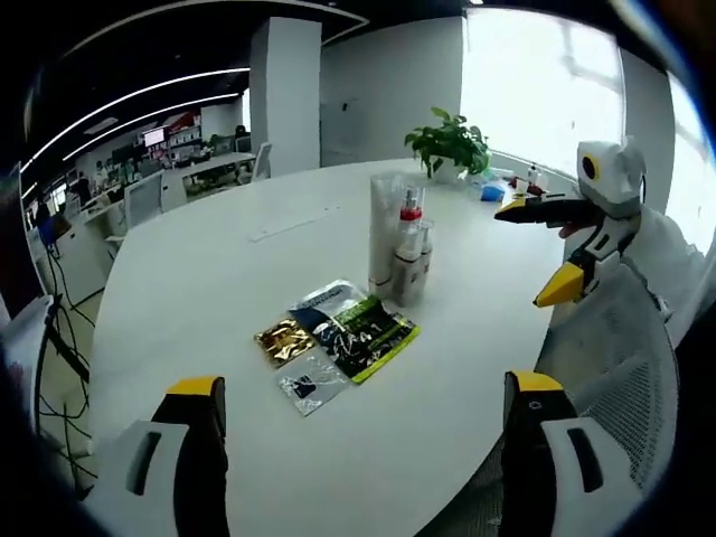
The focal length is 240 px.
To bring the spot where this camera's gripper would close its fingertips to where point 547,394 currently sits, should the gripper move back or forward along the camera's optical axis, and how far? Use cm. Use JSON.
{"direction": "back", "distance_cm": 5.4}

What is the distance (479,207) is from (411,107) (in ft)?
7.395

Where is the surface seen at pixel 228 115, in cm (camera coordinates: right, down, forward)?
(-321.9, -369.3, 415.1)

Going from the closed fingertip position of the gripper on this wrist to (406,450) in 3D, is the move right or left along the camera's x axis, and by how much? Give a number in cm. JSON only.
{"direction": "right", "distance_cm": 4.5}

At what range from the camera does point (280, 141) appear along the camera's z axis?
2.464 m

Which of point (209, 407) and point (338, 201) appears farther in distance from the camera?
point (338, 201)

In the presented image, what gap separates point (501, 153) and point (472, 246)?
6.750 feet

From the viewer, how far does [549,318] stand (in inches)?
12.46

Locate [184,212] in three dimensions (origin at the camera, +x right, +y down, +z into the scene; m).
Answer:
(-0.692, -0.223, 0.710)

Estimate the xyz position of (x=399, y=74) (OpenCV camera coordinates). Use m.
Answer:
(0.447, -2.348, 2.123)

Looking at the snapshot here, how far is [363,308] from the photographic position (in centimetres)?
33.9

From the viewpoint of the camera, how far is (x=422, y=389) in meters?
0.238

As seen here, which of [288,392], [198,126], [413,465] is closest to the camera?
[413,465]

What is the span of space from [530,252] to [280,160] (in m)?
2.863

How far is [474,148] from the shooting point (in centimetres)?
85.4

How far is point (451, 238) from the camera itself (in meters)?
0.538

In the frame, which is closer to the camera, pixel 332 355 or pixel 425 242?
pixel 332 355

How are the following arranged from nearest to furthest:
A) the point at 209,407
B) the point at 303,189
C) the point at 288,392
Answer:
the point at 209,407 → the point at 288,392 → the point at 303,189

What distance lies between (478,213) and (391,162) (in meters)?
0.819

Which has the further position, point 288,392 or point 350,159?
point 350,159

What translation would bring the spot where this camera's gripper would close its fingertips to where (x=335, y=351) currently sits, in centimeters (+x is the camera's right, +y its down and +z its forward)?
(-3.1, 5.0, 15.3)

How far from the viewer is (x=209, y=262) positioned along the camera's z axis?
17.12 inches

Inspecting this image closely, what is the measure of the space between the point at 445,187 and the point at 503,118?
170.1 centimetres

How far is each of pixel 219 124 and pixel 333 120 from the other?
3.348 metres

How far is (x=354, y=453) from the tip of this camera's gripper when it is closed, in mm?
137

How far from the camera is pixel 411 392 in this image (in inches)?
9.29

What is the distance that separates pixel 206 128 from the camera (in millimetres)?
3956
